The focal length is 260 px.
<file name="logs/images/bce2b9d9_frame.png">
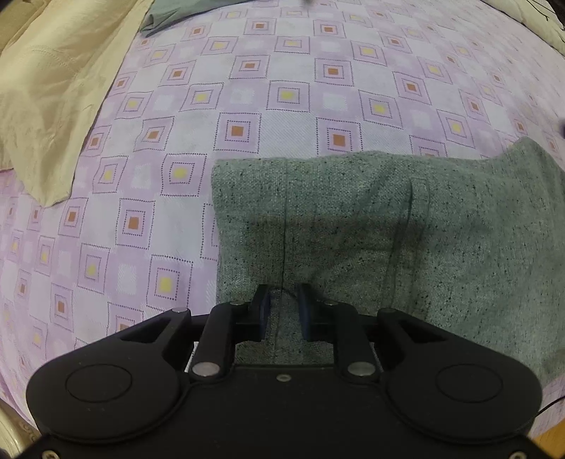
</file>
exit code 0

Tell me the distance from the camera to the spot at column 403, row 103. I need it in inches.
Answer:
7.7 in
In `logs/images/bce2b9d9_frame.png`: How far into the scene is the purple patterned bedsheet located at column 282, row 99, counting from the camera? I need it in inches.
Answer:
7.8 in
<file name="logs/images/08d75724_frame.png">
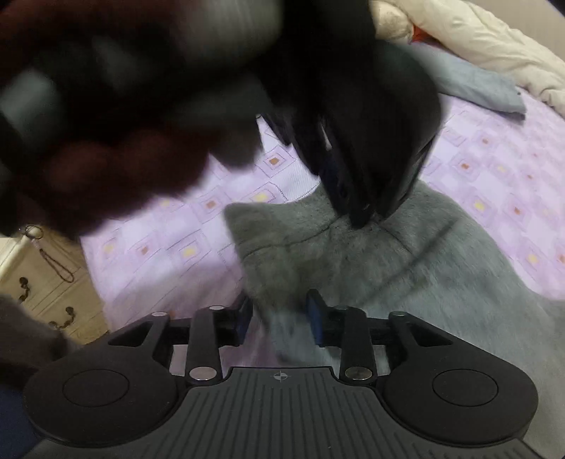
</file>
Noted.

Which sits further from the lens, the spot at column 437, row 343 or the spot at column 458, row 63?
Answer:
The spot at column 458, row 63
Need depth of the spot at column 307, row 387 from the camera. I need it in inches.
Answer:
2.1 in
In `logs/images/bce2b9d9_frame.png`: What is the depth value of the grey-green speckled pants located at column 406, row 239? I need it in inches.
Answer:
6.2 in
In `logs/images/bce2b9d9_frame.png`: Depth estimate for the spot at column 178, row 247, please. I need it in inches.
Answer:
6.7 in
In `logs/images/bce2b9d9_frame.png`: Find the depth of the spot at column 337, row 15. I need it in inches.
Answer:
9.4 in
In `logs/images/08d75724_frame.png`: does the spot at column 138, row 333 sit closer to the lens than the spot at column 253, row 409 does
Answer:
No
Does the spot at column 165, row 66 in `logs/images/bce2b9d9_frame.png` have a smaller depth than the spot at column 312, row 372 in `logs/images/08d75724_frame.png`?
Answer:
No
